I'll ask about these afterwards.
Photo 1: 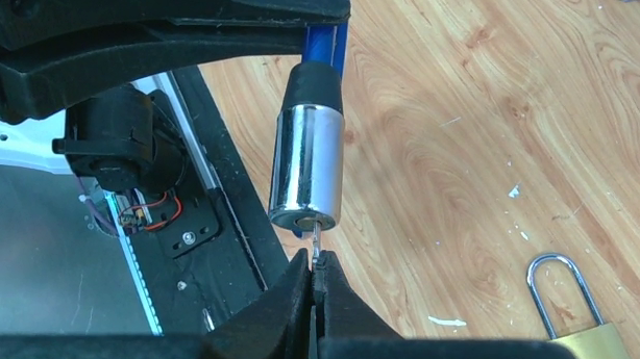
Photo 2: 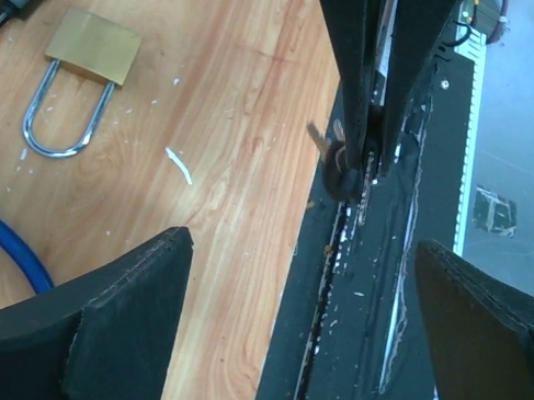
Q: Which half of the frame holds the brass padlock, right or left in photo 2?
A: left
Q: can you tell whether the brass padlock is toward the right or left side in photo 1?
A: right
